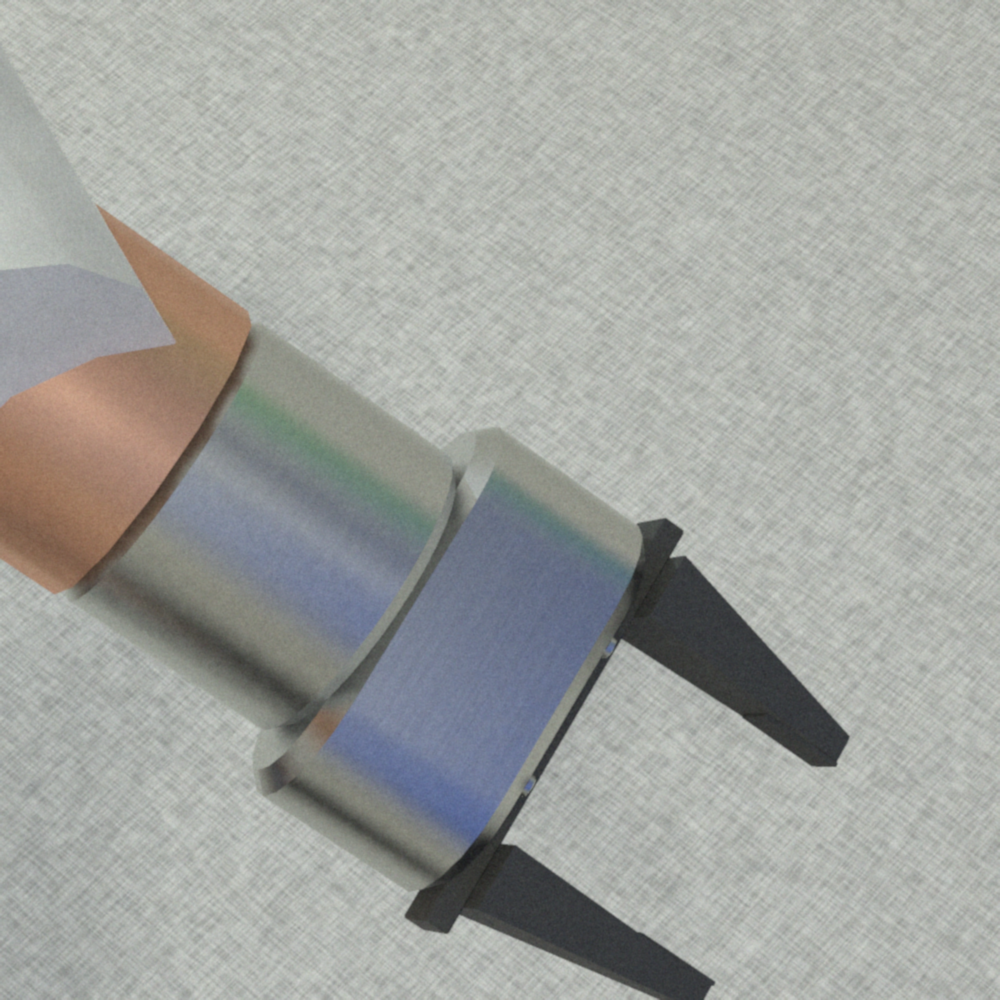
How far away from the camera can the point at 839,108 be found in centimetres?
172.7

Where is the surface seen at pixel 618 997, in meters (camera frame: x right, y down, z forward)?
(0.057, 0.241, 1.424)

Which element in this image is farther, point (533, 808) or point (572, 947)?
point (533, 808)

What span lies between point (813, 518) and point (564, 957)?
3.135 ft

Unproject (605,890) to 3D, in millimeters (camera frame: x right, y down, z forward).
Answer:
(52, 193, 1455)

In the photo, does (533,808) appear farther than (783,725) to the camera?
Yes

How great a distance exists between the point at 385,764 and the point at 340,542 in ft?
0.156

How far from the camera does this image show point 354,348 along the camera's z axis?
5.367ft

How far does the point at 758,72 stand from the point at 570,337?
22.4cm

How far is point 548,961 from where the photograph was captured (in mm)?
1434

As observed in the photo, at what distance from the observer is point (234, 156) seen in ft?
5.615

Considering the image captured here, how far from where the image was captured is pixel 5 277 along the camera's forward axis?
0.534m

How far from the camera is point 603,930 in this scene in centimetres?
61.9

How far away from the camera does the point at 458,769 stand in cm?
59.7

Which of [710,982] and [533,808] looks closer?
[710,982]

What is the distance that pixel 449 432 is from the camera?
1.604 m

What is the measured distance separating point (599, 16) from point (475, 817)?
1223 mm

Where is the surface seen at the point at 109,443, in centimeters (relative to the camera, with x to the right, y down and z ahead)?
(-7.5, -1.1, 56.8)

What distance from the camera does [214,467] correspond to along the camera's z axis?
0.573 meters

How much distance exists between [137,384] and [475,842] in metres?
0.117

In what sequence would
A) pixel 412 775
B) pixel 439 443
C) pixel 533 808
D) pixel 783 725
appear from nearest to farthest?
pixel 412 775 → pixel 783 725 → pixel 533 808 → pixel 439 443

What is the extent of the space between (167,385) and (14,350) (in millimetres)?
33

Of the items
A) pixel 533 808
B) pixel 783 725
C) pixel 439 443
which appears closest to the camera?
pixel 783 725
